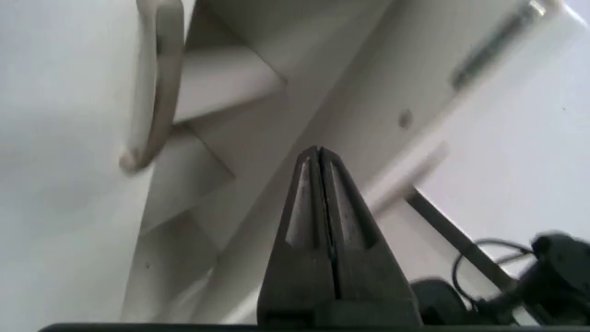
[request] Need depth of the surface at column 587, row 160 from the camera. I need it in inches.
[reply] 32.3
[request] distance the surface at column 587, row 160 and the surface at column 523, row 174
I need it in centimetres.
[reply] 14.7
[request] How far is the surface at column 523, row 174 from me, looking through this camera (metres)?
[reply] 0.920
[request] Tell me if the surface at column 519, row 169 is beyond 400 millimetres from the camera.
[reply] yes
